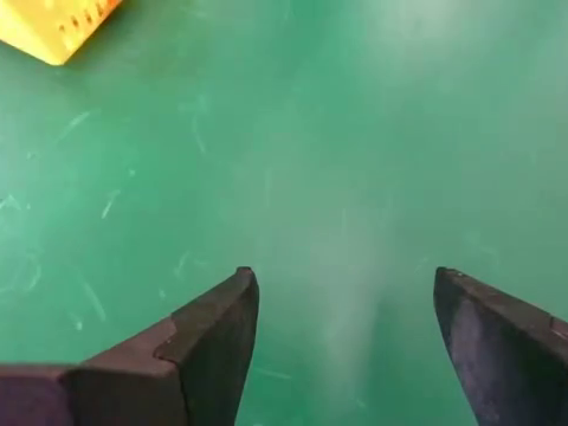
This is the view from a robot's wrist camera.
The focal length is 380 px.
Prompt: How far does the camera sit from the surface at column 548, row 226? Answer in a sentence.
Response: The distance from the camera to the surface at column 548, row 226 is 16.2 centimeters.

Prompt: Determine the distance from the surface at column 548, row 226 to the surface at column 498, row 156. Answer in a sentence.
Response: The vector from the surface at column 548, row 226 to the surface at column 498, row 156 has a length of 3.9 centimeters.

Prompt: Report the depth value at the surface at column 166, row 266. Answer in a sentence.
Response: The surface at column 166, row 266 sits 15.2 centimeters from the camera.

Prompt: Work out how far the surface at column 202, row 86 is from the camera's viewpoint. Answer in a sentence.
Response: From where the picture was taken, the surface at column 202, row 86 is about 18.0 centimeters away.

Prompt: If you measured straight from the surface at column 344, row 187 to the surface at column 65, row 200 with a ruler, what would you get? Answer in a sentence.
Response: The surface at column 344, row 187 and the surface at column 65, row 200 are 11.4 centimeters apart.

